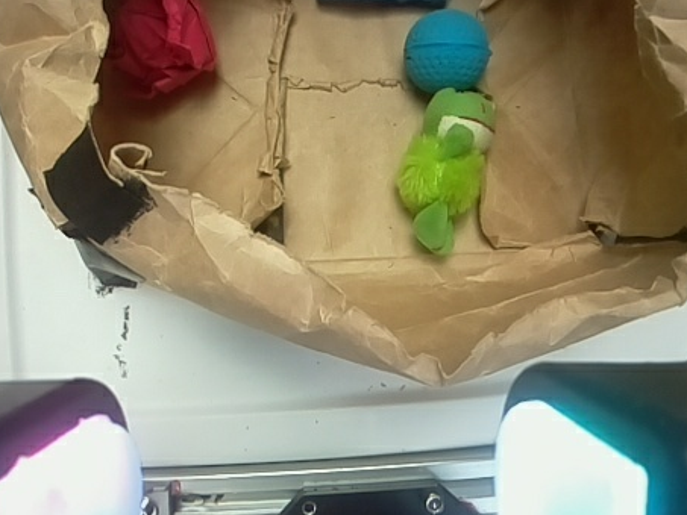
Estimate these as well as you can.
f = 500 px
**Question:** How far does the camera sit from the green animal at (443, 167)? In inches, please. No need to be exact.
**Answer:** 9 inches

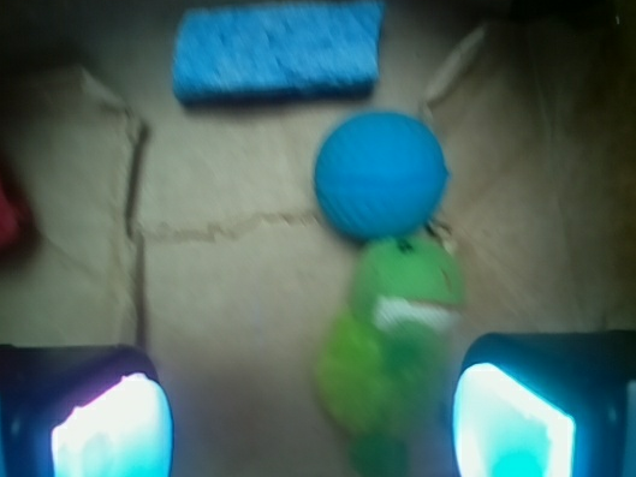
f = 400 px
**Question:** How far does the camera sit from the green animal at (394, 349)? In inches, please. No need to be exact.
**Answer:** 4 inches

